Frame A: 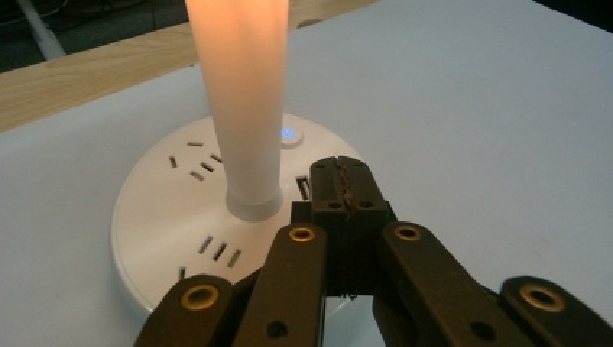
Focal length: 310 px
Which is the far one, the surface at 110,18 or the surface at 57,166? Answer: The surface at 110,18
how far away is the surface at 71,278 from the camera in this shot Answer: ~13.7 centimeters
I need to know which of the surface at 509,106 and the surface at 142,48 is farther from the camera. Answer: The surface at 142,48
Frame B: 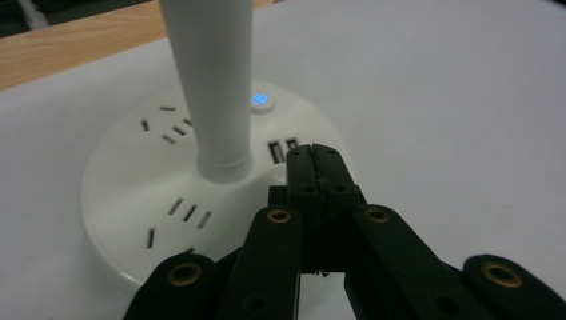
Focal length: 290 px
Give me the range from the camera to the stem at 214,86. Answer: ~8.2 centimeters
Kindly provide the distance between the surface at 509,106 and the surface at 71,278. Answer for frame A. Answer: ~29.9 centimeters
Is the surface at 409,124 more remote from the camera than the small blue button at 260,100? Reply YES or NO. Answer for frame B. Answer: YES
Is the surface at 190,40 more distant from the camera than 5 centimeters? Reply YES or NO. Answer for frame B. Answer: YES
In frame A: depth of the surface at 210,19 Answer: ~6.4 centimeters
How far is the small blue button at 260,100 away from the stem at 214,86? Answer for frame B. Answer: ~6.7 centimeters
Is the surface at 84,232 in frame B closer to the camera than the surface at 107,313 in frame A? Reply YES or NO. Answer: YES
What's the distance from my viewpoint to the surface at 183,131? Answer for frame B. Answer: ~13.4 centimeters
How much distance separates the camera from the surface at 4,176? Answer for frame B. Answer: ~14.4 centimeters
